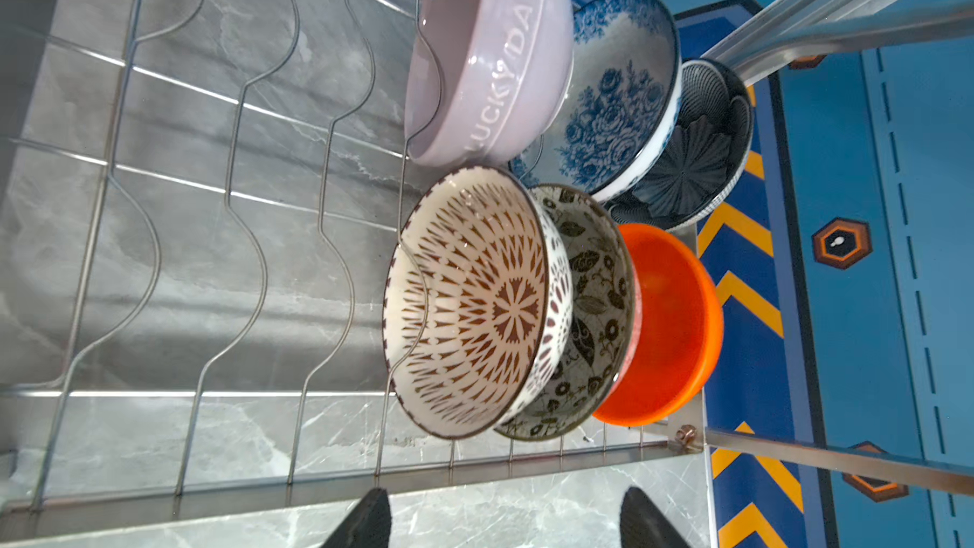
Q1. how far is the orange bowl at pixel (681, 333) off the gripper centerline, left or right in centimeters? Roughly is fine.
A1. 10 right

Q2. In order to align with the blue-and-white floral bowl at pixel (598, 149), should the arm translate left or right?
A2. right

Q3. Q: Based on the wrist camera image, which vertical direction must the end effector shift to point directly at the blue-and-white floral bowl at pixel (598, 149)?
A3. up

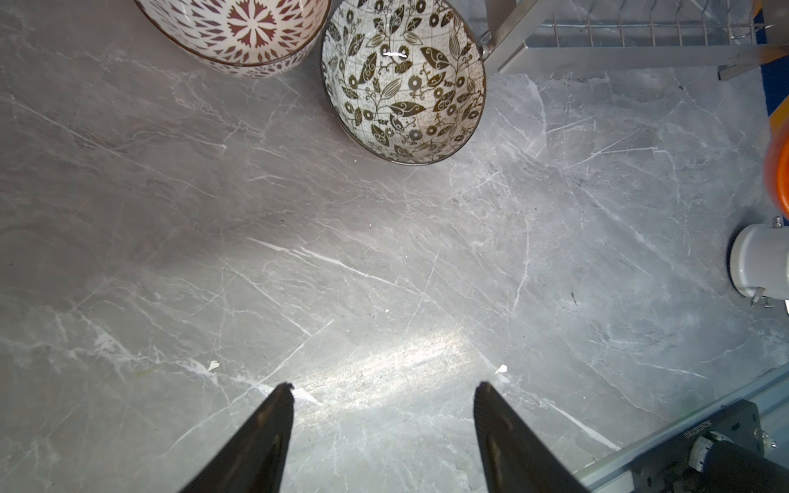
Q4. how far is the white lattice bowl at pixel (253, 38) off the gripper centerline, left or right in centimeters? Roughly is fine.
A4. 10 left

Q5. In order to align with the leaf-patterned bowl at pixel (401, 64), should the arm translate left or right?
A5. right

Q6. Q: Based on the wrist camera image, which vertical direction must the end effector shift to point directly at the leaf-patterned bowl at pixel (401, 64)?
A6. up

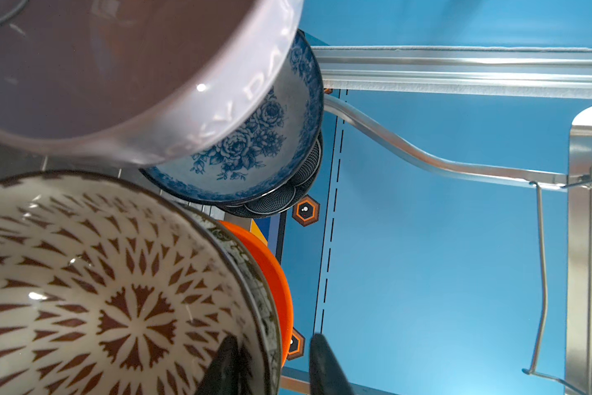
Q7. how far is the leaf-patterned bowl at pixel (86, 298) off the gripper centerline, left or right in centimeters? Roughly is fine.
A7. 8 left

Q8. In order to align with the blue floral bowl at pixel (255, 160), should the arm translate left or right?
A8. left

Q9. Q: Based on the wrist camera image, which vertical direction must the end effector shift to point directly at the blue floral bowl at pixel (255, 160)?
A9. up

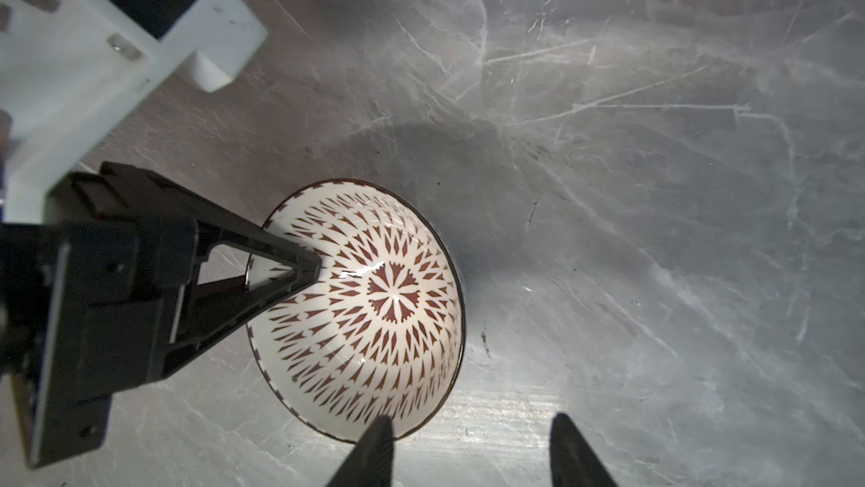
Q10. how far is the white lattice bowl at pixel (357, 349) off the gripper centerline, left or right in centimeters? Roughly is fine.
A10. 7 left

